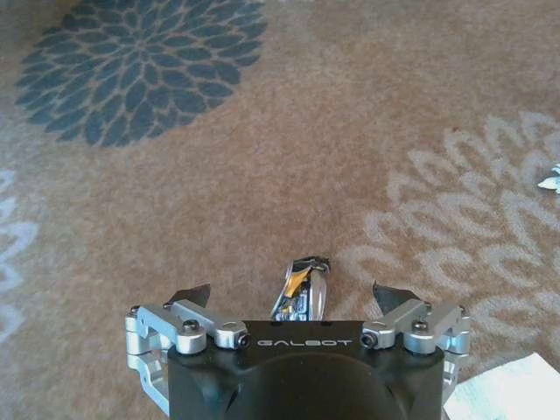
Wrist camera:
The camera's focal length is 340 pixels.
Query: Let me know the depth of the flat white napkin at pixel (512, 388). (Unit: centimeters) Just the number.
Result: 25.5
Query: Hey, which is nearer the camera, the point at (374, 227) or the point at (178, 185)?
Result: point at (374, 227)
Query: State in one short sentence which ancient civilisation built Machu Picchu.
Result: Machu Picchu was built by the Inca.
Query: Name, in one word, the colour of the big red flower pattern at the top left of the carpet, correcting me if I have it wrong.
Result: Blue
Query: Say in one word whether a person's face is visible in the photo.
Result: No
Query: What distance separates the point at (39, 199) from the camera (centimeters)? Just the number.
Result: 39.9
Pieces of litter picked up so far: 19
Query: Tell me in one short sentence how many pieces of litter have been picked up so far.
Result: So far, 19 pieces of litter have been picked up.
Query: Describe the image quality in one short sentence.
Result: The image is somewhat soft and grainy, but the main things are still easy to make out.
